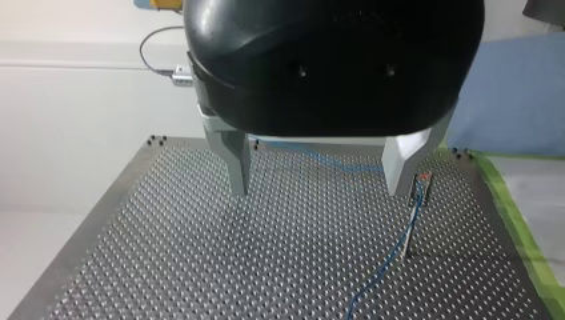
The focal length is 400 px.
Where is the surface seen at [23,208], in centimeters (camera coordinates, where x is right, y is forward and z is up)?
(-119.3, 183.7, -16.3)

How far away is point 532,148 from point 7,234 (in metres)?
1.978

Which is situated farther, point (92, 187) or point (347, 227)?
point (92, 187)

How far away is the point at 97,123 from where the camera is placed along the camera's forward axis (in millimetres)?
1568

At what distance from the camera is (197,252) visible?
696mm

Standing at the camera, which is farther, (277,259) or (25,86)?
(25,86)

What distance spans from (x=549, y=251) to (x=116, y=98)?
1.410 metres

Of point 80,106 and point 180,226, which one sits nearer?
point 180,226

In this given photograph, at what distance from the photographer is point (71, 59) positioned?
1.467 meters

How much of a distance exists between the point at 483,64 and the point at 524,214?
2.200ft

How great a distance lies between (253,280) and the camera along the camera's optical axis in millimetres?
645

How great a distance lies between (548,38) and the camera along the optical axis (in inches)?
50.97

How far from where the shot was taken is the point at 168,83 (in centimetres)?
145.5

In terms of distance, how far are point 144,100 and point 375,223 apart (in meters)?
1.070

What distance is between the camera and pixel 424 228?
761 mm

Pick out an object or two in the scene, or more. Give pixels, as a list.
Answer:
- post (421, 180)

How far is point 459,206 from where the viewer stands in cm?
82.3

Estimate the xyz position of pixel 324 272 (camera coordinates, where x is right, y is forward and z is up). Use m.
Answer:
(0.061, 0.663, -0.164)
